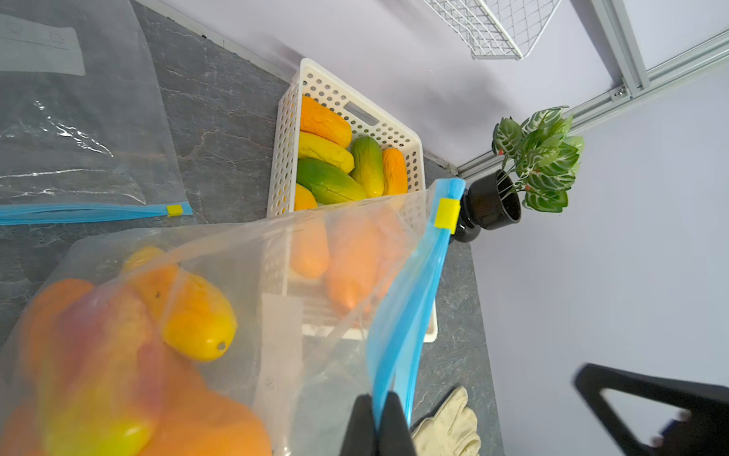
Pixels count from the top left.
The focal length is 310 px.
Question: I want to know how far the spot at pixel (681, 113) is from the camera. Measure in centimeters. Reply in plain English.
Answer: The z-distance from the camera to the spot at pixel (681, 113) is 57.3cm.

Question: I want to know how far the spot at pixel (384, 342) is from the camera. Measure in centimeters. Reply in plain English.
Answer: The z-distance from the camera to the spot at pixel (384, 342) is 8.4cm.

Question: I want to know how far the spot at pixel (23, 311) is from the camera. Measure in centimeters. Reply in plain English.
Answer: The z-distance from the camera to the spot at pixel (23, 311) is 24.8cm.

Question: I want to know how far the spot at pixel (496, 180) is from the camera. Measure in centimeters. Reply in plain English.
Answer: The z-distance from the camera to the spot at pixel (496, 180) is 51.4cm.

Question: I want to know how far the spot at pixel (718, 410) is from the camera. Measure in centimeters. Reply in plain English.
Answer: The z-distance from the camera to the spot at pixel (718, 410) is 14.5cm.

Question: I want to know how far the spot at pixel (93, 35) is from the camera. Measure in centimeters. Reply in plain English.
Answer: The z-distance from the camera to the spot at pixel (93, 35) is 33.7cm.

